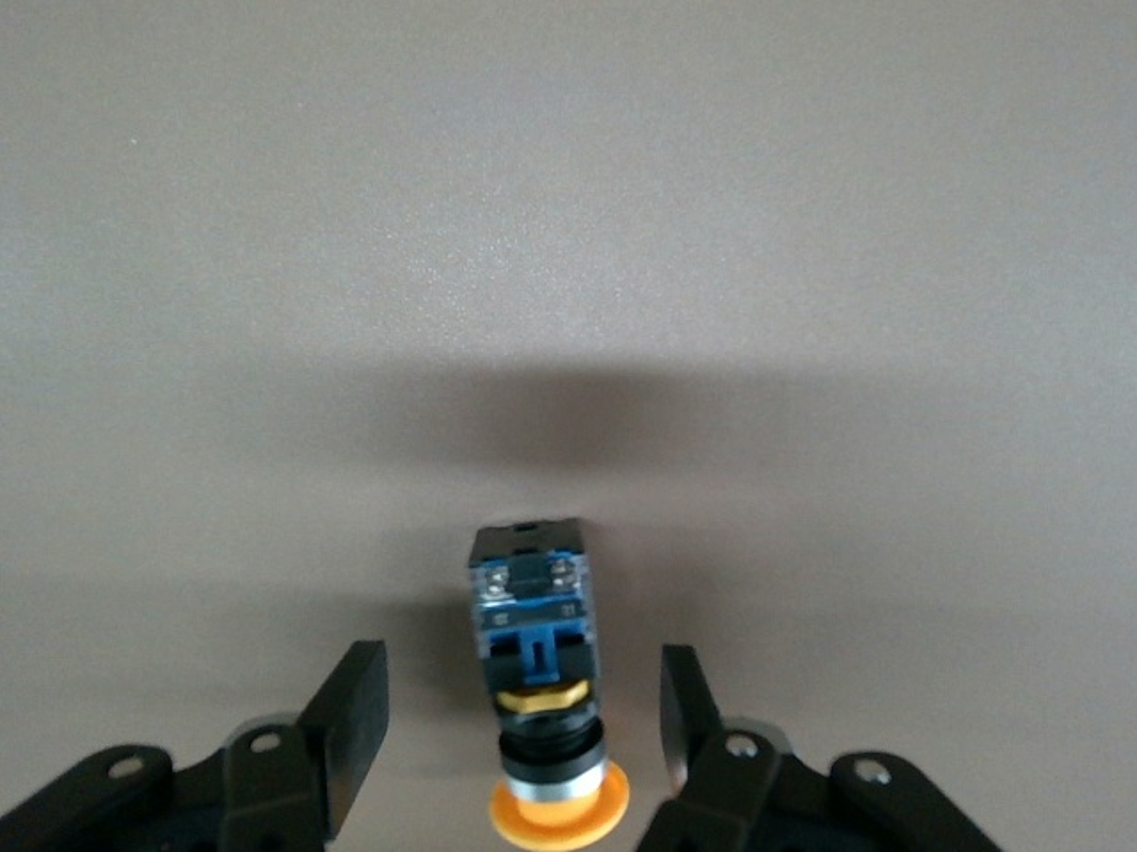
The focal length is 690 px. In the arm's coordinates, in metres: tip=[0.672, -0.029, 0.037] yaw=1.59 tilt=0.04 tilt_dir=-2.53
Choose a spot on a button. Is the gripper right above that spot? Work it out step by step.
Button: pixel (532, 682)
Spot straight below the gripper: (530, 662)
Gap right in the image ≈ 0.001 m
Gap up in the image ≈ -0.006 m
Image right, in the arm's axes = (cos(yaw), sin(yaw)) = (cos(1.59), sin(1.59)) = (-0.019, 1.000)
Image up, in the arm's axes = (-sin(yaw), cos(yaw)) = (-1.000, -0.019)
Move = gap right × image right + gap up × image up = 0.001 × (-0.019, 1.000) + (-0.006) × (-1.000, -0.019) = (0.006, 0.001) m
New position = tip + move = (0.672, -0.029) + (0.006, 0.001) = (0.678, -0.028) m
Distance to move = √(0.006² + 0.001²) = 0.006 m
Lined up (within 0.02 m)? 0.006 < 0.02, so yes
